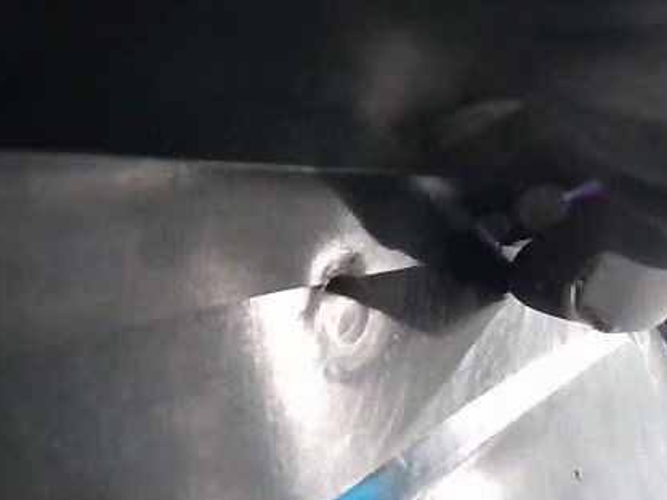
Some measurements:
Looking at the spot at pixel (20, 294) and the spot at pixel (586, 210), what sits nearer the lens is the spot at pixel (20, 294).
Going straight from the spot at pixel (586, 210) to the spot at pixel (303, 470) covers 100 mm.
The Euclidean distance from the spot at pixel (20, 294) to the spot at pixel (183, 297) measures 26 mm.
